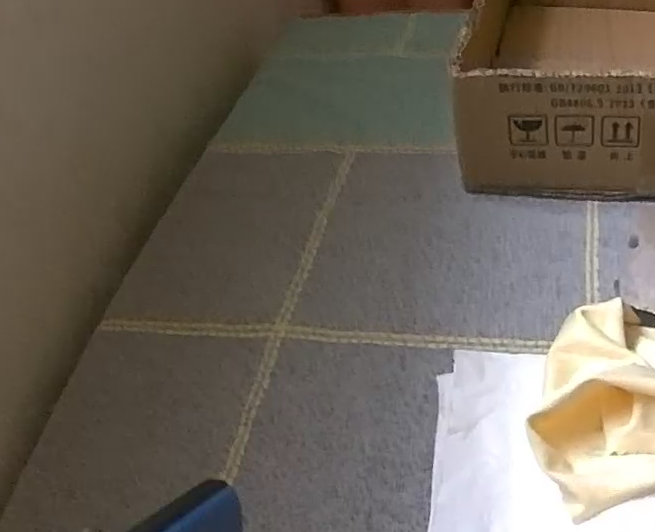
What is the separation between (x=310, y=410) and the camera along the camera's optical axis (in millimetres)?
326

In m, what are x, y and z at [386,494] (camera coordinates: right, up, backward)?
(0.022, -0.090, -0.285)

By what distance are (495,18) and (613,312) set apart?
27.7 centimetres

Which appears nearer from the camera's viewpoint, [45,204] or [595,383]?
[595,383]

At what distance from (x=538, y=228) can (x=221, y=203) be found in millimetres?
192

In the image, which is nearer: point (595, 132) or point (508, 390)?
point (508, 390)

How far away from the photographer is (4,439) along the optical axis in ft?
1.096

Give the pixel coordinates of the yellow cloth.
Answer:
[620,421]

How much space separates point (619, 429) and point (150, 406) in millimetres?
213

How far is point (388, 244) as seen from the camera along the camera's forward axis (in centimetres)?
39.9

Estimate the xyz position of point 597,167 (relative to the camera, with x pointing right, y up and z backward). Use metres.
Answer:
(0.144, 0.055, -0.382)

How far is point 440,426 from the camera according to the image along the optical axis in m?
0.295

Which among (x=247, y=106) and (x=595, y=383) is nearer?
(x=595, y=383)

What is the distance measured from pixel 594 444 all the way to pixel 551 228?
0.152 m

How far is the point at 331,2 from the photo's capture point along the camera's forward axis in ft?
2.906

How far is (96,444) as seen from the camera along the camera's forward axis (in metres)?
0.336

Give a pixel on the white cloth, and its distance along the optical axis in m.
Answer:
[495,491], 0.269 m

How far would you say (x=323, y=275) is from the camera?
39.0cm

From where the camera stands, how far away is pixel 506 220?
0.395m
